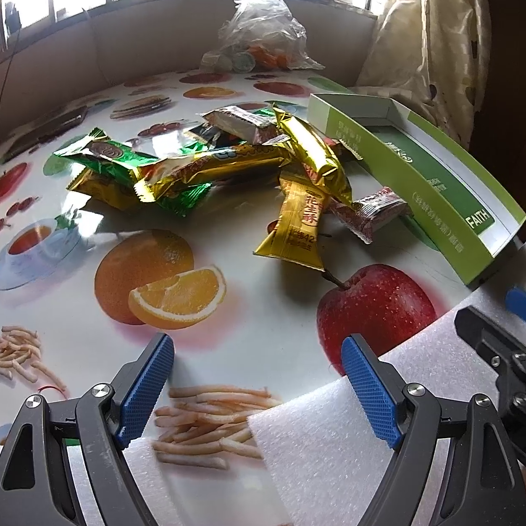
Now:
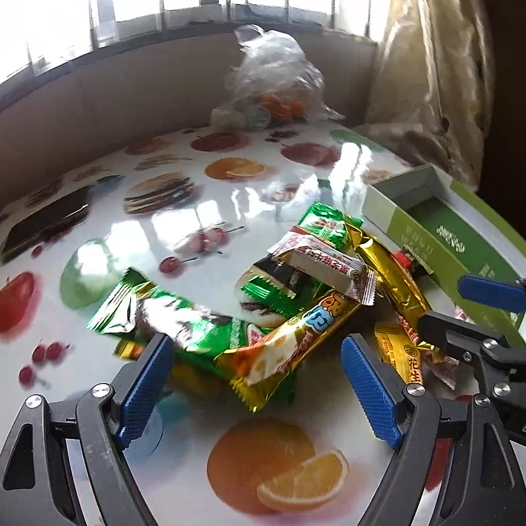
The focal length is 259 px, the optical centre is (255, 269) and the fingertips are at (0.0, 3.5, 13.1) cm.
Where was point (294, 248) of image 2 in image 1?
[216, 110]
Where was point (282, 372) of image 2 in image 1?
[175, 176]
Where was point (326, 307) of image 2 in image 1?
[233, 148]
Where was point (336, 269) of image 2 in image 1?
[245, 121]
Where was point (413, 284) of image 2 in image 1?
[330, 152]
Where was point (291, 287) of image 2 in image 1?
[212, 142]
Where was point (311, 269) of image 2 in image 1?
[229, 126]
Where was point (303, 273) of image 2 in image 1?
[223, 131]
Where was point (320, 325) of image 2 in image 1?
[220, 155]
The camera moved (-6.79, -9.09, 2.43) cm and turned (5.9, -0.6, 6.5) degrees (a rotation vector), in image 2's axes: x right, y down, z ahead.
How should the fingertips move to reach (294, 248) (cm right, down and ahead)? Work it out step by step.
Same point in image 1: (216, 110)
Lens distortion: too large to triangulate
Depth ≈ 16.6 cm
Right of the camera = (x - centre x) × depth / focal length = (294 - 255) × 16.6 / 259 = 2.5 cm
Down from the camera = (y - centre y) × depth / focal length = (248 - 269) × 16.6 / 259 = -1.3 cm
From the fingertips = (right, down, depth) - fingertips = (2.5, -1.3, 16.6) - (0.0, 3.5, 13.1) = (2.5, -4.8, 3.5) cm
Between the fingers? no
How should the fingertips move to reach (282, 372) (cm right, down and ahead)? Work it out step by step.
Same point in image 1: (175, 176)
Lens distortion: too large to triangulate
Depth ≈ 12.9 cm
Right of the camera ≈ 1.4 cm
Down from the camera ≈ 5.5 cm
From the fingertips = (right, down, depth) - fingertips = (1.4, 5.5, 12.9) - (0.0, 3.5, 13.1) = (1.4, 2.0, -0.2) cm
Between the fingers? no
